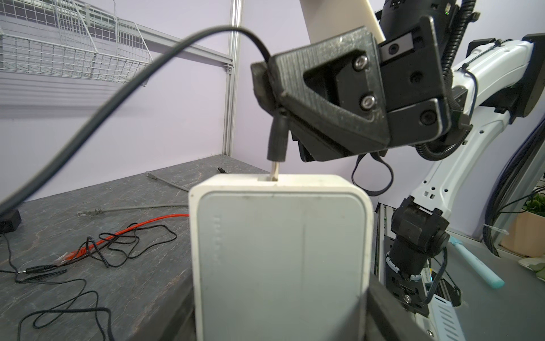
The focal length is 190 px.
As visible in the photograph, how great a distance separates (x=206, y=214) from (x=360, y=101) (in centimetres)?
9.8

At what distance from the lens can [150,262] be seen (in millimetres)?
337

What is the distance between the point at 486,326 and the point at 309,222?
49.8cm

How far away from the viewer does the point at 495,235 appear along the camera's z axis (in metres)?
0.549

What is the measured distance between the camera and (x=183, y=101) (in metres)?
0.722

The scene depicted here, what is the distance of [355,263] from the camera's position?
7.2 cm

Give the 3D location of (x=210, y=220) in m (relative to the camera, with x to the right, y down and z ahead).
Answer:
(-0.024, 0.018, 0.069)

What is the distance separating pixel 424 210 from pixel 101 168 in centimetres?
80.4

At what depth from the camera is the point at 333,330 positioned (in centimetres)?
7.5

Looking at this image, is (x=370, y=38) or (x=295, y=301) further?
(x=370, y=38)

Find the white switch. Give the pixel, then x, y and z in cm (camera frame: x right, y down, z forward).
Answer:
[280, 251], at (0.2, 2.9, 7.1)

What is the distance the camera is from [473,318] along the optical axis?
0.340 metres

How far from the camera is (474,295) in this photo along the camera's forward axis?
38.6 cm

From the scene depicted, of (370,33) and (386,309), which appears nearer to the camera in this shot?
(386,309)

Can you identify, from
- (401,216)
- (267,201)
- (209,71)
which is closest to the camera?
(267,201)

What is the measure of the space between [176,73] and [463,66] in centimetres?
75.2

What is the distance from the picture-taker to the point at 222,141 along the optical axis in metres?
0.967

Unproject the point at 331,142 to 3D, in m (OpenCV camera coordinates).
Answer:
(0.033, -0.014, 0.112)
